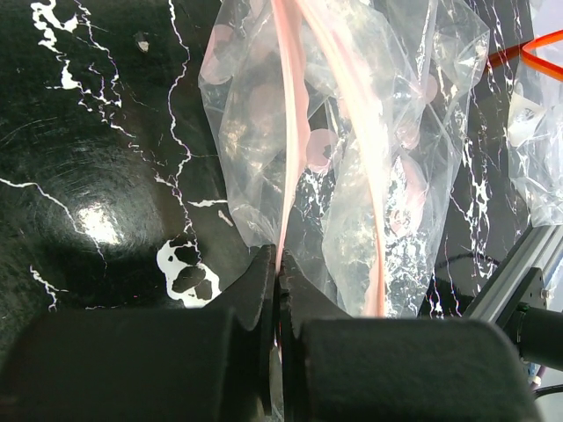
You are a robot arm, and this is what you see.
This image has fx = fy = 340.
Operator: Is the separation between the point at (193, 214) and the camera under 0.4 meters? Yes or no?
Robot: yes
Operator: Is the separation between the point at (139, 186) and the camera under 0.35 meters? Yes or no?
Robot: yes
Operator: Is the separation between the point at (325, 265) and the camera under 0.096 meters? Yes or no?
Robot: no
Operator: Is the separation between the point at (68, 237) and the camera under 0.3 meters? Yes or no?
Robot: yes
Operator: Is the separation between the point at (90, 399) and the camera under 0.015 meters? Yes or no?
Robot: no
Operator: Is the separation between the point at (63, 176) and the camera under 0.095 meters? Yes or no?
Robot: no
